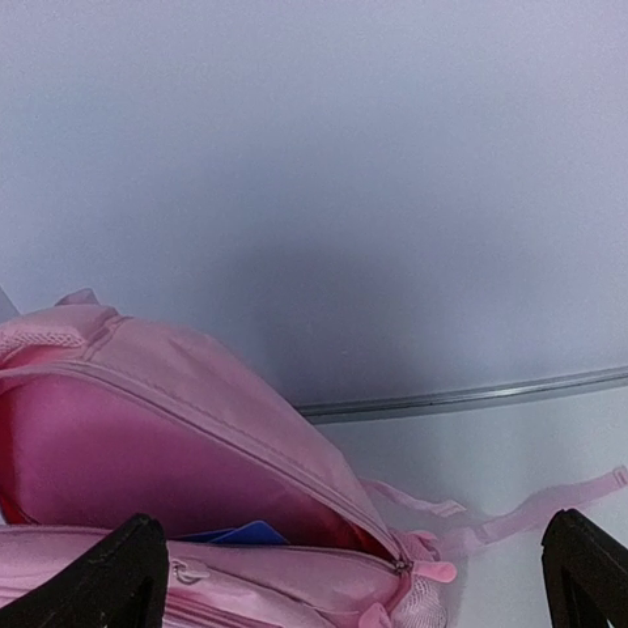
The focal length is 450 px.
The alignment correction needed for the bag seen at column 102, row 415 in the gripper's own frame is 152 millimeters left and 67 millimeters down.
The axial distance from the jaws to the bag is 119 millimeters.
